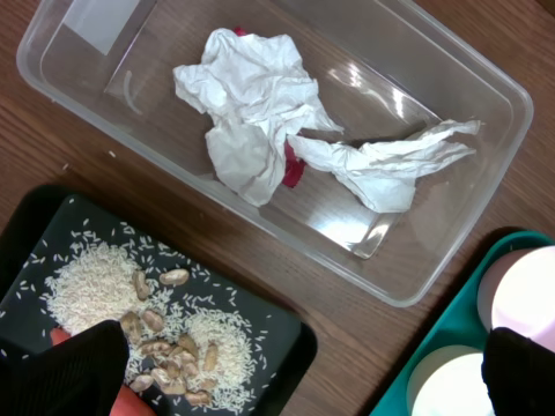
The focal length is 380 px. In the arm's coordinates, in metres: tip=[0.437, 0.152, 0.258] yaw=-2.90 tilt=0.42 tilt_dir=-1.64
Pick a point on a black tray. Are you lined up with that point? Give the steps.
Black tray: pixel (0, 322)
Going straight down, the gripper lands at: (267, 229)
Error right in the image ≈ -0.237 m
Error up in the image ≈ -0.083 m
Image right, in the arm's axes = (cos(yaw), sin(yaw)) = (cos(-2.90), sin(-2.90)) = (-0.971, -0.239)
Image up, in the arm's axes = (-sin(yaw), cos(yaw)) = (0.239, -0.971)
Move = error right × image right + error up × image up = -0.237 × (-0.971, -0.239) + (-0.083) × (0.239, -0.971) = (0.210, 0.137) m
Goal = tip + move = (0.437, 0.152) + (0.210, 0.137) = (0.647, 0.289) m
Length of the move = √(0.210² + 0.137²) = 0.251 m
Lined up (within 0.02 m)? 0.251 ≥ 0.02, so no
